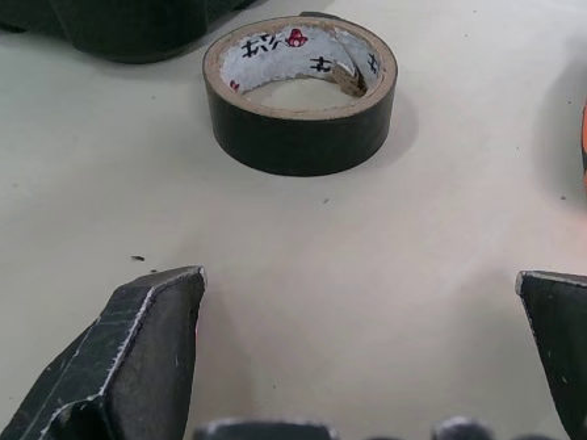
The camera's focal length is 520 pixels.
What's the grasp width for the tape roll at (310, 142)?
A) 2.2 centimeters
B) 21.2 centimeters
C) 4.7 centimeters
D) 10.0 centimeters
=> C
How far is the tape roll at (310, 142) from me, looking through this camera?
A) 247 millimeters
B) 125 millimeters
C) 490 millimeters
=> B
